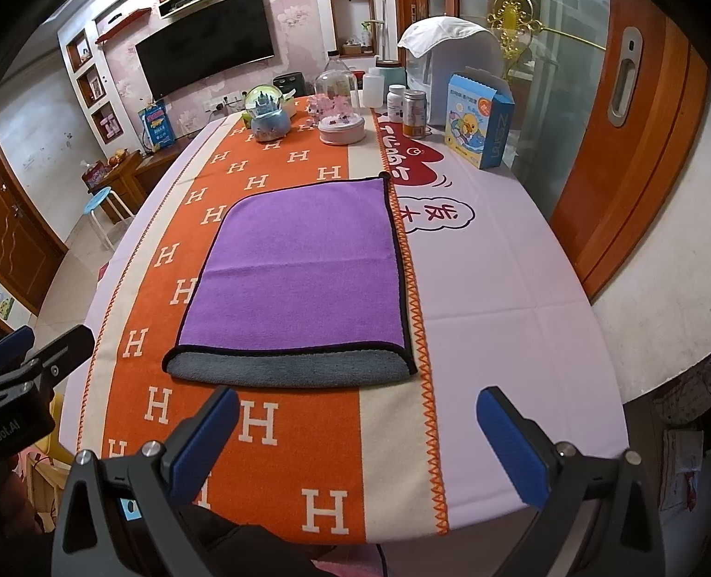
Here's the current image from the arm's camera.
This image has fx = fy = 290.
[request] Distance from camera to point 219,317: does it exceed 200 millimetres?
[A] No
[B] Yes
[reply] B
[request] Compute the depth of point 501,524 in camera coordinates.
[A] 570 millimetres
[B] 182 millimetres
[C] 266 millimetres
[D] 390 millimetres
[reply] B
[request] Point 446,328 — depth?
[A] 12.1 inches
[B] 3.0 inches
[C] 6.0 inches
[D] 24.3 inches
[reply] A
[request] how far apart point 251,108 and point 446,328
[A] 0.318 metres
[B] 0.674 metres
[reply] B
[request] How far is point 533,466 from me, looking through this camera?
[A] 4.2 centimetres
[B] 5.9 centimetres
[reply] B
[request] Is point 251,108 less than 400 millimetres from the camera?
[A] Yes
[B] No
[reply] B
